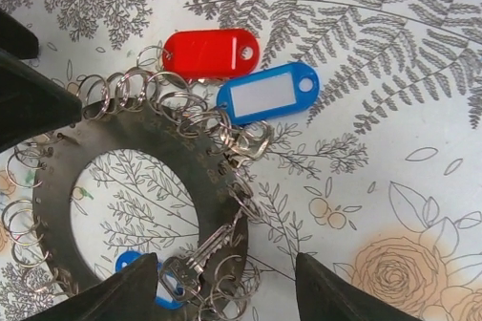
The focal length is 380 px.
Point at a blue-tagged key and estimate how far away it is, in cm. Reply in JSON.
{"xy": [283, 90], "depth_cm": 17.2}
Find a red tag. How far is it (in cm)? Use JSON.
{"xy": [214, 53], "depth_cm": 17.7}
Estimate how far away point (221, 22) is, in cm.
17.7
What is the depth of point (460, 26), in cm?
14.7
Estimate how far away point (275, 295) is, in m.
0.194
